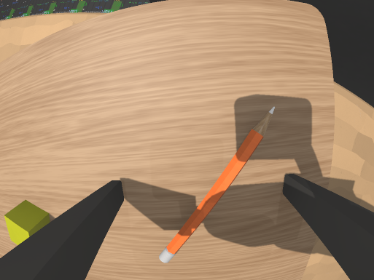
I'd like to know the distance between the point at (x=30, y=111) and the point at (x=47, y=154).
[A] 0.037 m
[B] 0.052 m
A
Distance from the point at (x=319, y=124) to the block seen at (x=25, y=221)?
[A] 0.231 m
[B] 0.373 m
A
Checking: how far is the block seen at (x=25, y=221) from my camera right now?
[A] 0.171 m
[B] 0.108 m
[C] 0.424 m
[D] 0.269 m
B
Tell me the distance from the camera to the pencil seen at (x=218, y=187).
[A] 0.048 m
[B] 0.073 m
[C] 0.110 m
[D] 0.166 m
C
